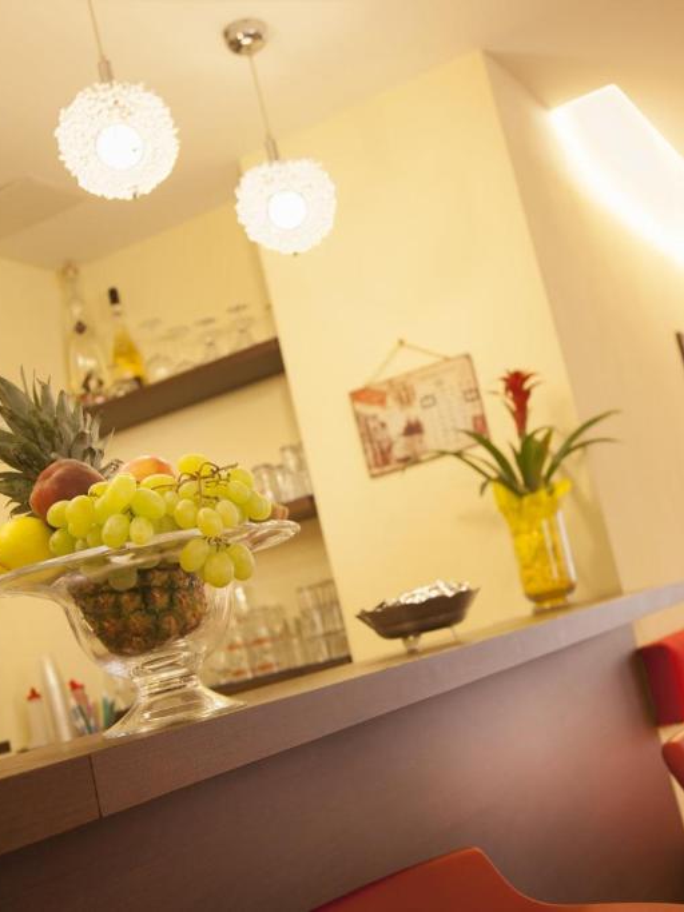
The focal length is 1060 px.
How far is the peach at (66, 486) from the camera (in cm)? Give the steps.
Edges: (31, 513), (99, 471)
Physical size ≈ 9.8 cm
Size in pixels = √((99 - 31)² + (513 - 471)²) = 80 px
Distance from the camera = focal length · physical size / size in pixels = 1060 · 9.8 / 80 = 129.8 cm
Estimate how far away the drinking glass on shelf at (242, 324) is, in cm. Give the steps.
Edges: (240, 303), (245, 347)
Physical size ≈ 15.6 cm
Size in pixels = √((245 - 240)² + (347 - 303)²) = 44 px
Distance from the camera = focal length · physical size / size in pixels = 1060 · 15.6 / 44 = 375.8 cm
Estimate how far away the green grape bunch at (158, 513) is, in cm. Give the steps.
Edges: (45, 517), (253, 558)
Physical size ≈ 24.9 cm
Size in pixels = √((253 - 45)² + (558 - 517)²) = 212 px
Distance from the camera = focal length · physical size / size in pixels = 1060 · 24.9 / 212 = 124.5 cm
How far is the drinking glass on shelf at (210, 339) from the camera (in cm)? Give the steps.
Edges: (207, 317), (210, 361)
Physical size ≈ 15.4 cm
Size in pixels = √((210 - 207)² + (361 - 317)²) = 44 px
Distance from the camera = focal length · physical size / size in pixels = 1060 · 15.4 / 44 = 371.0 cm
